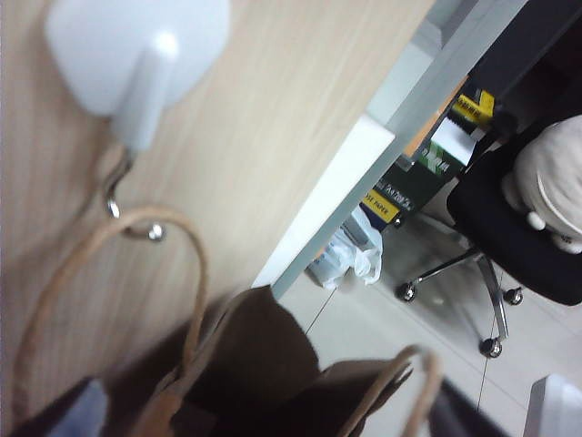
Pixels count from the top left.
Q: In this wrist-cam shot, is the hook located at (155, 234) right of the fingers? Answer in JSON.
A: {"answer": false}
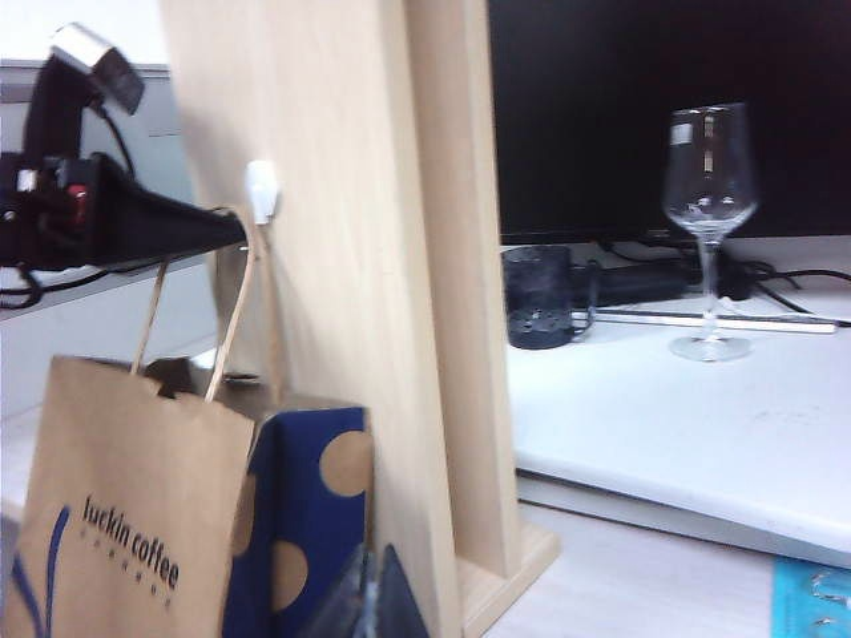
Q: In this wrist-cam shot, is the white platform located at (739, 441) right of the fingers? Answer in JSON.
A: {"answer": true}
